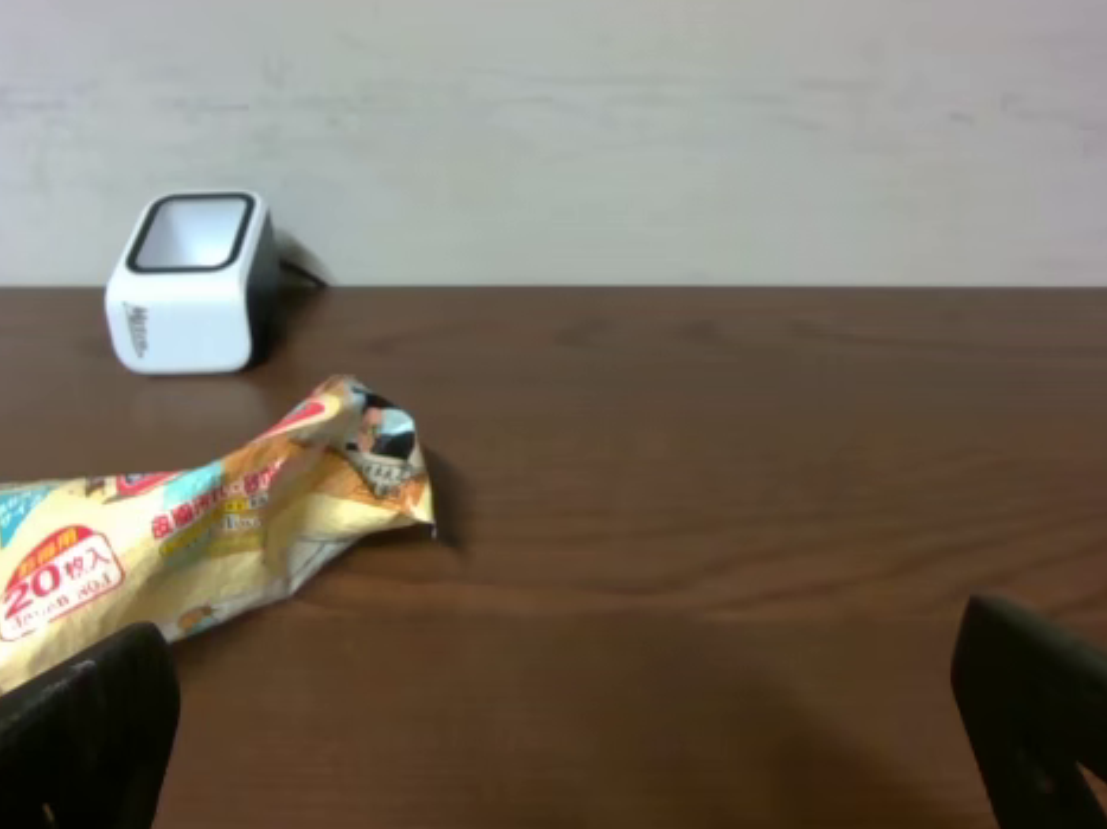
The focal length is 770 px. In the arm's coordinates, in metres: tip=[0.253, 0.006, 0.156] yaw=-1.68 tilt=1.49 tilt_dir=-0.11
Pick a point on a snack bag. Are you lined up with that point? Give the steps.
Snack bag: pixel (91, 555)
Spot straight below the gripper: below the image
Gap right in the image ~ -0.153 m
Gap up in the image ~ 0.130 m
Image right, in the arm's axes = (cos(yaw), sin(yaw)) = (cos(-1.68), sin(-1.68)) = (-0.109, -0.994)
Image up, in the arm's axes = (-sin(yaw), cos(yaw)) = (0.994, -0.109)
Move = gap right * image right + gap up * image up = -0.153 * (-0.109, -0.994) + 0.130 * (0.994, -0.109) = (0.146, 0.138) m
New position = tip + move = (0.253, 0.006) + (0.146, 0.138) = (0.399, 0.144) m
Length of the move = sqrt(0.146**2 + 0.138**2) = 0.201 m
Lined up (within 0.02 m)? 0.201 >= 0.02, so no
